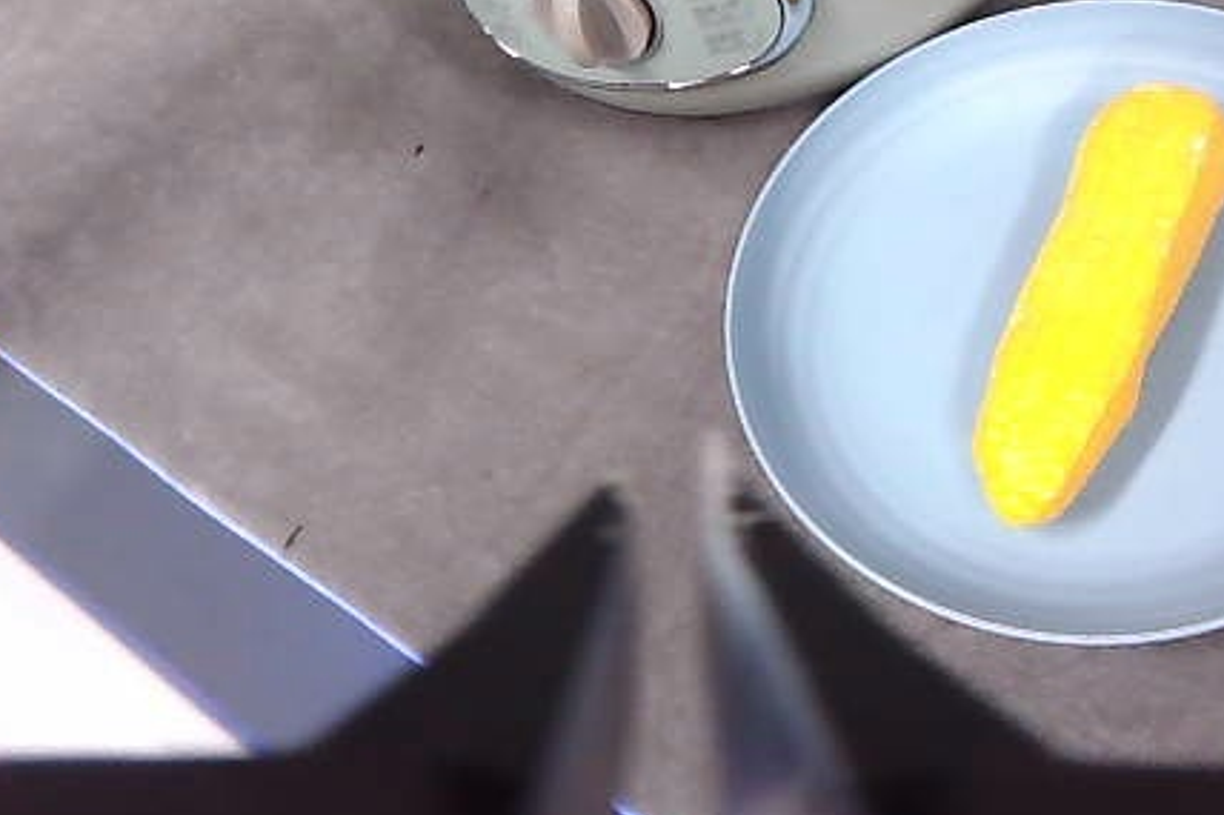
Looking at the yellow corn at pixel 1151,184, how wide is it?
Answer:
about 36 mm
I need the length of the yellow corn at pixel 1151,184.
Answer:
about 130 mm
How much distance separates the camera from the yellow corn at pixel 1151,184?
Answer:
about 350 mm
